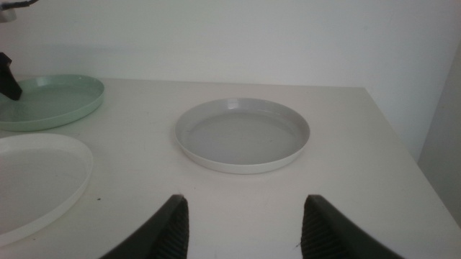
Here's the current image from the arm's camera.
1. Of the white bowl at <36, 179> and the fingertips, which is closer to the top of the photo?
The white bowl at <36, 179> is nearer the top of the photo than the fingertips.
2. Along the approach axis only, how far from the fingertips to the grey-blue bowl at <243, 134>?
33.9 cm along the approach axis.
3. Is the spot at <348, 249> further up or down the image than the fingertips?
The spot at <348, 249> is further down in the image.
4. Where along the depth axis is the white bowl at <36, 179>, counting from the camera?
Maybe 38.3 cm.
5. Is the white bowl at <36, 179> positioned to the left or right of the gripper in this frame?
Going by the photo, left.
